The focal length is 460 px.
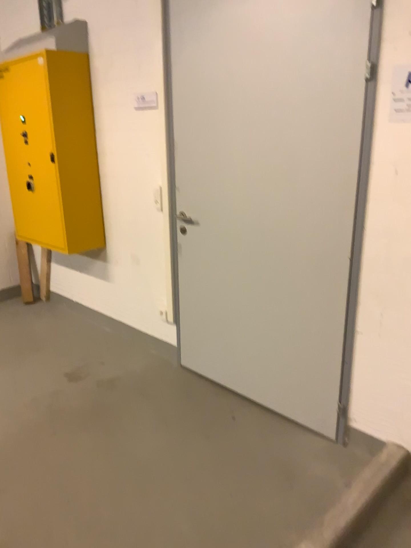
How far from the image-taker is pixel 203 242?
103 inches

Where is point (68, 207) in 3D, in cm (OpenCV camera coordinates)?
(-94, -42, 314)

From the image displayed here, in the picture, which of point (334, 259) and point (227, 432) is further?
point (227, 432)

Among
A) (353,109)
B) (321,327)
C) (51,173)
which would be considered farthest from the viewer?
(51,173)

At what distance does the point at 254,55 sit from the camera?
210cm

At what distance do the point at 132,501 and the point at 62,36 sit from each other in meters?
2.74

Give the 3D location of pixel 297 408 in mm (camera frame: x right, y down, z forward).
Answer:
(486, 736, 2381)

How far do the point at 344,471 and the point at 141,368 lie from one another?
142 centimetres

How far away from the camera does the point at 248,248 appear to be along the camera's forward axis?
7.84 feet

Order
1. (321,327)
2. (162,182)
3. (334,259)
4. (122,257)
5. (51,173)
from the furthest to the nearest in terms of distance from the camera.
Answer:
(122,257) → (51,173) → (162,182) → (321,327) → (334,259)

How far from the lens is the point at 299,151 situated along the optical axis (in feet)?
6.72

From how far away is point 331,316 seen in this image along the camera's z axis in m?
2.11

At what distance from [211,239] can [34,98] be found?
1.62 meters

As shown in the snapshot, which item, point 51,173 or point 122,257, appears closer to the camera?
point 51,173

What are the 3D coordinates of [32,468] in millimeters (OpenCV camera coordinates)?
(-803, 935, 2121)

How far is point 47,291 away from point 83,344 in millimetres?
1060

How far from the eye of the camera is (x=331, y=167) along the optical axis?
1.95 meters

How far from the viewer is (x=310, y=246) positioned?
6.95 feet

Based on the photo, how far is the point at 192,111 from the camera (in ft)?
8.02

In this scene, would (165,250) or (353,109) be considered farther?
(165,250)

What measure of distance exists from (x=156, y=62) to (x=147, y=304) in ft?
5.03

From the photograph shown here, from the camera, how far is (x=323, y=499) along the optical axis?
1.91 m

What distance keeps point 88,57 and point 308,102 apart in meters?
1.72
